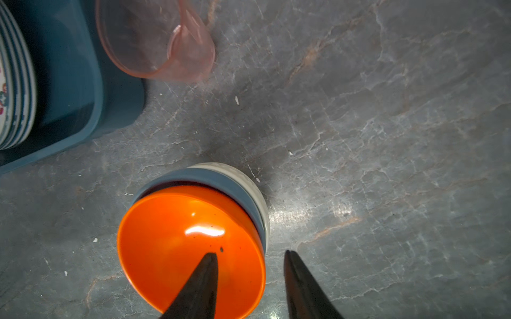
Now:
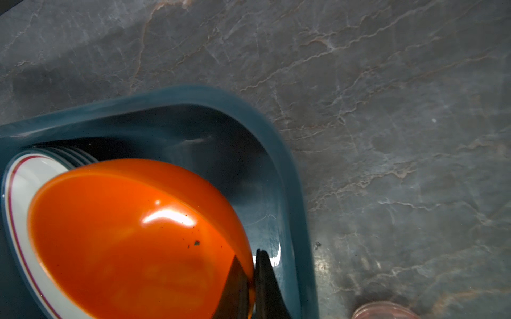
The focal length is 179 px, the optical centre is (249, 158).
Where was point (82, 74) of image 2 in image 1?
out of view
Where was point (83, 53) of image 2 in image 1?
out of view
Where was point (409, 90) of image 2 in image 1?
out of view
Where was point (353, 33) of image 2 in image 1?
out of view
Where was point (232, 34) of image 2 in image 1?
out of view
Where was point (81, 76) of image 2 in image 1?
out of view
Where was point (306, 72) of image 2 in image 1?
out of view
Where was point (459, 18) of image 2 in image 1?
out of view
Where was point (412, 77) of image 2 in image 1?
out of view
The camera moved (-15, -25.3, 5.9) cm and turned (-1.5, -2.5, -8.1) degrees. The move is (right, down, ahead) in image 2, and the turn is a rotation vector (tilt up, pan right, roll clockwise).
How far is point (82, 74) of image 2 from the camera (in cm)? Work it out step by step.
Same point in image 1: out of view, so can't triangulate
Depth: about 18.9 cm
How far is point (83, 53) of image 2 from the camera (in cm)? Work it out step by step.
Same point in image 1: out of view, so can't triangulate
Depth: about 18.3 cm
